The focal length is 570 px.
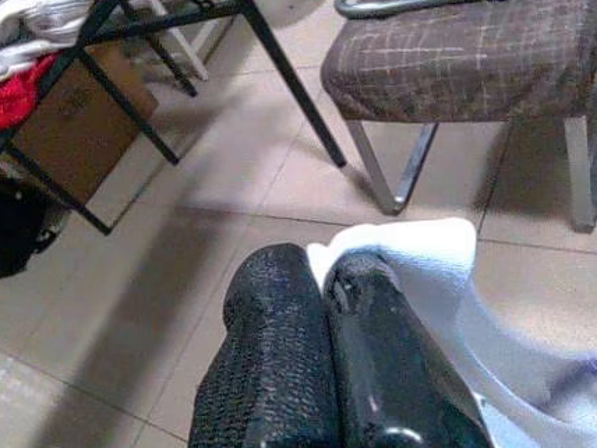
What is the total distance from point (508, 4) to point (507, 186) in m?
0.397

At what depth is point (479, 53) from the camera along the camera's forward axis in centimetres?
81.6

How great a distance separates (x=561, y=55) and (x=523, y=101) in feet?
0.277

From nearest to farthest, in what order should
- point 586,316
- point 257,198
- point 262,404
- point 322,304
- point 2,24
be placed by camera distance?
point 262,404, point 322,304, point 2,24, point 586,316, point 257,198

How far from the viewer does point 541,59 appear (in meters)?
0.773

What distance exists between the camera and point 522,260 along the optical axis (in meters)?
1.033

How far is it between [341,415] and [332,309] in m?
0.018

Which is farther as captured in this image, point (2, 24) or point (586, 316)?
point (586, 316)

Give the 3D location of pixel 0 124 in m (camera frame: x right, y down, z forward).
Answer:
(-0.358, -0.119, 0.667)

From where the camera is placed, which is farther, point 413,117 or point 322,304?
point 413,117

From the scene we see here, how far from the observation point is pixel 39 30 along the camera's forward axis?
0.698 metres

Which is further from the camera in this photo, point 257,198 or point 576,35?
point 257,198

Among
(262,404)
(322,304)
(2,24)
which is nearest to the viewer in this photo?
(262,404)

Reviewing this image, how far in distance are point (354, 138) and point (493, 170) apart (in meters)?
0.318

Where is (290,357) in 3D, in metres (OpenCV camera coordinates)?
(-0.001, 0.015, 0.064)

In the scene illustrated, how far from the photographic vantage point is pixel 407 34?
0.901 m

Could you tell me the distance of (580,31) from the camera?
0.763 metres

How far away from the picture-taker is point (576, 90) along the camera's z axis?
0.784 metres

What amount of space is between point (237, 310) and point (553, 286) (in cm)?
100.7

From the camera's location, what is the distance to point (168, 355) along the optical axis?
4.107 feet

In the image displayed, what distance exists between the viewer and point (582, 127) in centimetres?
84.4

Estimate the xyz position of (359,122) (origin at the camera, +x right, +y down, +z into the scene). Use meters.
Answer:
(0.105, -0.179, 1.015)

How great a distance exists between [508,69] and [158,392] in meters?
0.914
